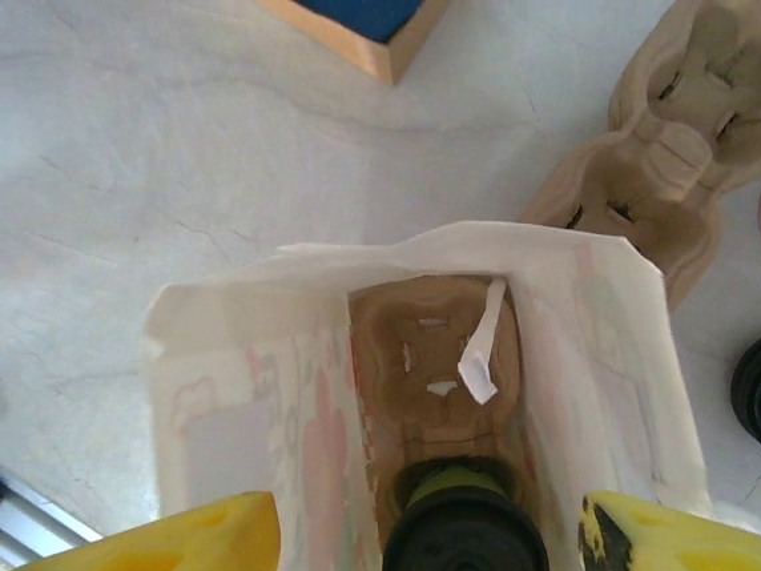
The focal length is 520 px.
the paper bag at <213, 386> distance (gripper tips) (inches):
3
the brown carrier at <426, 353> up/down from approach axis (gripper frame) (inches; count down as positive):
5
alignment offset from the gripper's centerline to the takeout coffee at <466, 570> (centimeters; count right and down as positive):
2, 16
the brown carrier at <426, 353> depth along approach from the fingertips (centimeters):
27
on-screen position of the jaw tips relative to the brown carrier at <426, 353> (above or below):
below
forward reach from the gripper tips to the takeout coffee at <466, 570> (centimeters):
11
